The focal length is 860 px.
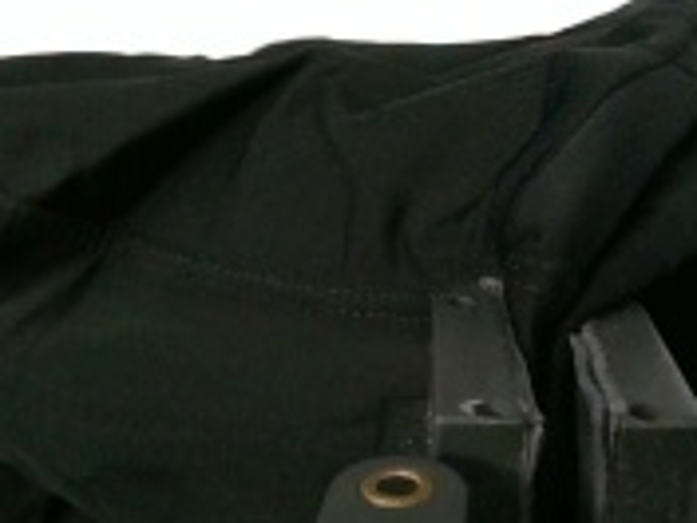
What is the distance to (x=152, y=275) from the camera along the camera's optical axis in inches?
6.36

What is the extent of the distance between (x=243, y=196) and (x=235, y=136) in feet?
0.041

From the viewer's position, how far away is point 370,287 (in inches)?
5.53

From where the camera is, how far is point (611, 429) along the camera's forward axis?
73mm

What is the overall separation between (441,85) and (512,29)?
7.1cm

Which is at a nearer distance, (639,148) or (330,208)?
(639,148)

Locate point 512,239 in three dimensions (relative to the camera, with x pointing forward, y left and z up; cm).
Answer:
(11.3, -2.2, 0.3)

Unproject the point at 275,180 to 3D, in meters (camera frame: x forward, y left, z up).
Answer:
(0.157, 0.013, 0.014)

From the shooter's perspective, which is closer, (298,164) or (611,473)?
(611,473)

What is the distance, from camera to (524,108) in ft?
0.444

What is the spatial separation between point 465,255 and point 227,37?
18.7 cm

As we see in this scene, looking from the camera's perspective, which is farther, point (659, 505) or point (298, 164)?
point (298, 164)

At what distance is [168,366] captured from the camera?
150 millimetres

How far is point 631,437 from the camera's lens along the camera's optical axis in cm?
7.3

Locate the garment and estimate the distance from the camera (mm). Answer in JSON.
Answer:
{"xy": [203, 263], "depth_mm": 159}

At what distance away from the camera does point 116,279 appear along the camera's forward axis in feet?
0.534

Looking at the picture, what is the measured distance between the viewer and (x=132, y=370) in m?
0.153

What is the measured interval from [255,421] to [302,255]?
30 mm
